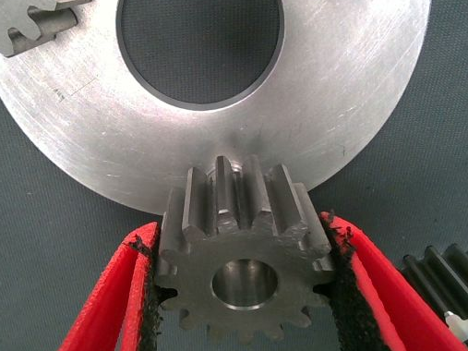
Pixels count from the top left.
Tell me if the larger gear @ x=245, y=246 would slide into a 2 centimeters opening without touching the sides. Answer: no
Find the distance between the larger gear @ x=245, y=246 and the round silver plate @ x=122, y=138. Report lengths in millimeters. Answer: 63 millimeters
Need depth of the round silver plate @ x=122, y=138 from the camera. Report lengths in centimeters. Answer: 12.0 centimeters
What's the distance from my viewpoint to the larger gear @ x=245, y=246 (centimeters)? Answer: 7.4 centimeters
